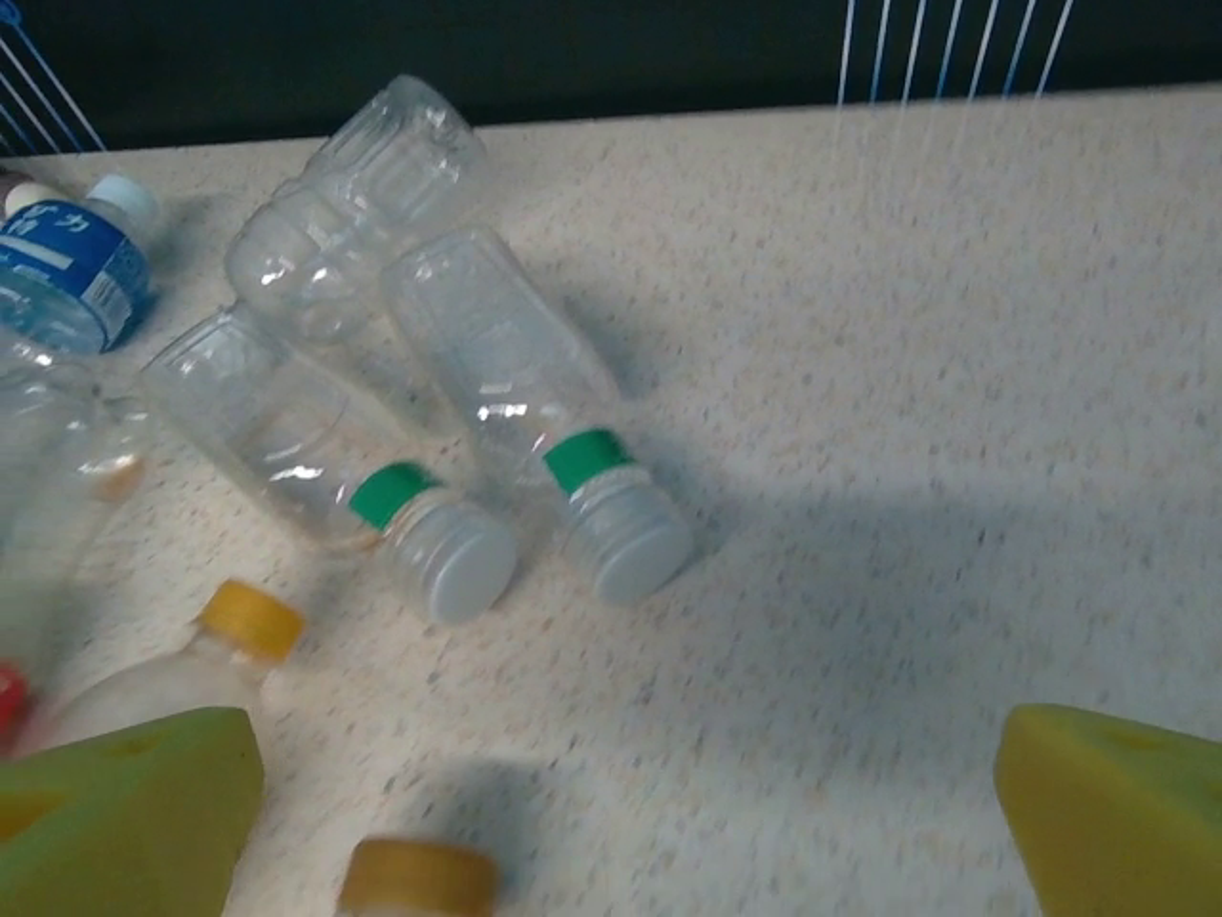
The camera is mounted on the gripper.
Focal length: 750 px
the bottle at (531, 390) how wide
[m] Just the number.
0.055

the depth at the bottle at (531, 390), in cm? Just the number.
26.2

